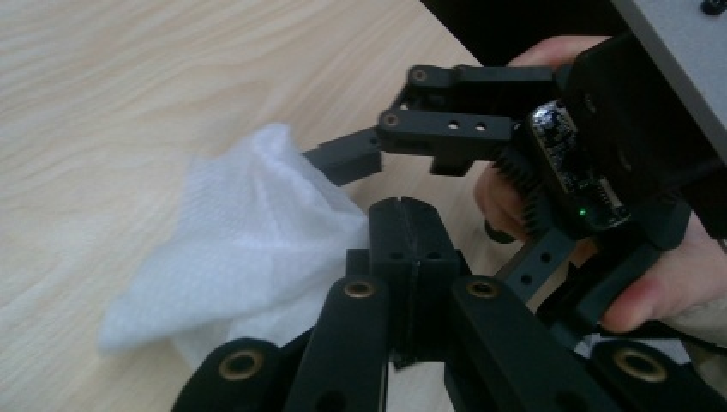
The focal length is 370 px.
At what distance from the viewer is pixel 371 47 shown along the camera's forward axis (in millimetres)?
265

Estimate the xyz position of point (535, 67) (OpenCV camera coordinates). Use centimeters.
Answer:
(6.4, -5.2, 13.9)

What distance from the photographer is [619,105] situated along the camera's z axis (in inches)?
4.28

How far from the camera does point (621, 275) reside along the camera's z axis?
0.11 m

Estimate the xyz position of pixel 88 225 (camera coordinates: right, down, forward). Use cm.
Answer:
(-10.2, 0.7, 13.7)

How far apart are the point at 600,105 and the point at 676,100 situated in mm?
19

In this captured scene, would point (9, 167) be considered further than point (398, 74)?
No

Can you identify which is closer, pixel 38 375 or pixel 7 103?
pixel 38 375

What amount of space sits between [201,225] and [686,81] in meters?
0.15

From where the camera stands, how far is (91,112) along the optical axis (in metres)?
0.15

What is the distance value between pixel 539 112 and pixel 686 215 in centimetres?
5.4

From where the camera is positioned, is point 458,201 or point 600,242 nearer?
point 600,242

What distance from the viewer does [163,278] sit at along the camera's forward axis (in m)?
0.12

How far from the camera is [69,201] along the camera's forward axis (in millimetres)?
136

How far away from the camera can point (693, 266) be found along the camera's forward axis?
0.419ft

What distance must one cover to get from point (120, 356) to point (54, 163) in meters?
0.08

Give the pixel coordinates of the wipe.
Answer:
(249, 249)

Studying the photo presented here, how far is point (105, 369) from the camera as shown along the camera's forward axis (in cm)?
12.4
